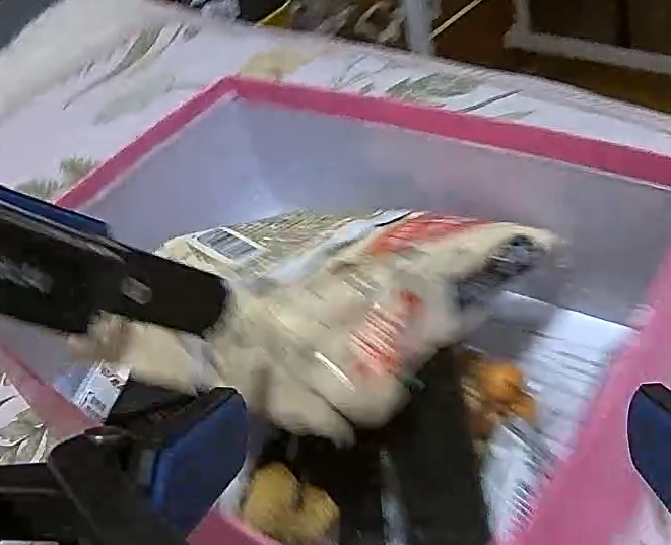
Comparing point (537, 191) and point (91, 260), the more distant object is point (537, 191).
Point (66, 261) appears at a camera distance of fifteen centimetres.
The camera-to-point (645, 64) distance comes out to one hundred twenty-six centimetres.
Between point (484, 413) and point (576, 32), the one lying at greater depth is point (576, 32).
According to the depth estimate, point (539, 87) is fifty-six centimetres from the camera.
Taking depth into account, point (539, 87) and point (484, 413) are thirty-four centimetres apart.
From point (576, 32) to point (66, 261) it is one hundred forty-two centimetres.
